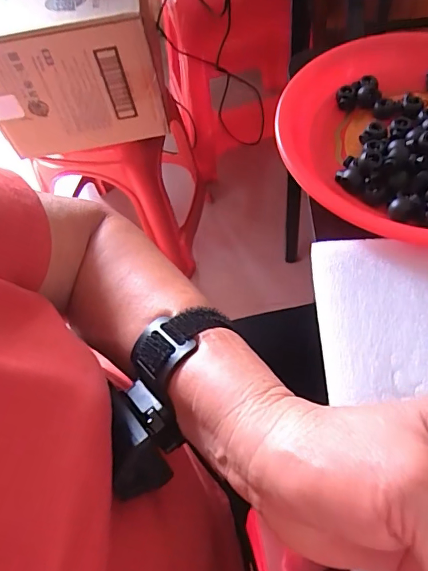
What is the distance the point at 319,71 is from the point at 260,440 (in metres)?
0.326

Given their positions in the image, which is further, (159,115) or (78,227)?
(159,115)

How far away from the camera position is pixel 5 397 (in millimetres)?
199

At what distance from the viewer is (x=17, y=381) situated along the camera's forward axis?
20.5 centimetres

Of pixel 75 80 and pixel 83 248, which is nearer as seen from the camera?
pixel 83 248

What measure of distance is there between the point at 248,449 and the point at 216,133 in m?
1.111

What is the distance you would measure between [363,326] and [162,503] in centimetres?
15.8

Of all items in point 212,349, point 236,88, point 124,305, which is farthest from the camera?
point 236,88

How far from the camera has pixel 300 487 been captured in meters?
0.178

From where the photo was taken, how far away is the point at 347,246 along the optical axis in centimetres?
30.4

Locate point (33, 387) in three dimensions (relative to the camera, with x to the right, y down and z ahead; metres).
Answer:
(-0.080, 0.045, 0.210)

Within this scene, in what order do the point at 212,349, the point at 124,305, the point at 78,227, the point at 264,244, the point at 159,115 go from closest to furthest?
1. the point at 212,349
2. the point at 124,305
3. the point at 78,227
4. the point at 159,115
5. the point at 264,244

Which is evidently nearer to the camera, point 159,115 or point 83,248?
point 83,248

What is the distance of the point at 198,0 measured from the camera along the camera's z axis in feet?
2.832

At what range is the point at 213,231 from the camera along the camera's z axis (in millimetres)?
1253

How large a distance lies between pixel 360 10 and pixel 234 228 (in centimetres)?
65.0

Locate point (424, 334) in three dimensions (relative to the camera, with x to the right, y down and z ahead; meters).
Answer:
(0.125, 0.029, 0.266)

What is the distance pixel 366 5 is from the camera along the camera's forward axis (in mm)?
673

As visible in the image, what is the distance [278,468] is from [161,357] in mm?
89

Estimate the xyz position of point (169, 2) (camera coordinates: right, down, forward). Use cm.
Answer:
(-10.2, -65.5, 102.0)

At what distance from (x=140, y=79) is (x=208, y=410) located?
2.106 feet

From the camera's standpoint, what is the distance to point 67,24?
640 mm

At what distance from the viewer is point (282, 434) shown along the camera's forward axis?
0.636ft
